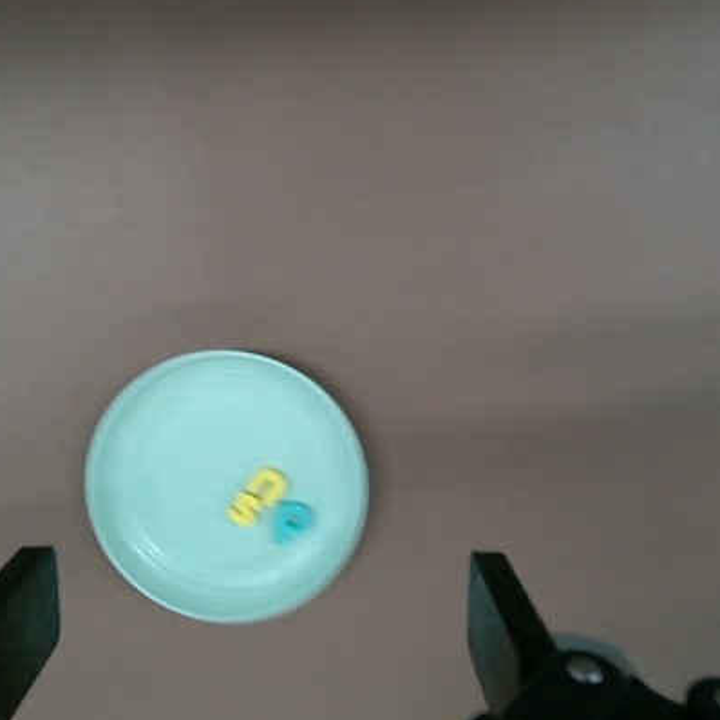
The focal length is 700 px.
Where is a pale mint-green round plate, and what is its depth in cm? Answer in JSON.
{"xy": [205, 418], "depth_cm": 51.5}
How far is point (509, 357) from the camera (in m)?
0.515
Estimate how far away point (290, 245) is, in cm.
51.1
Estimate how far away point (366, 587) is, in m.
0.529
